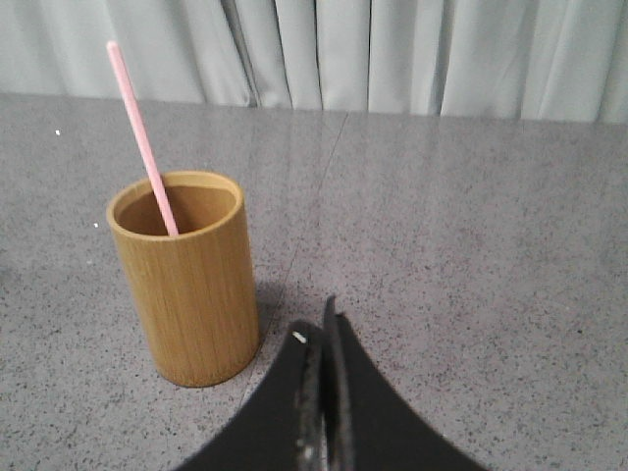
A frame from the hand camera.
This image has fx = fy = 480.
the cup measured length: 14.9 centimeters
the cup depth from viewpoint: 28.7 centimeters
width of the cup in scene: 7.6 centimeters
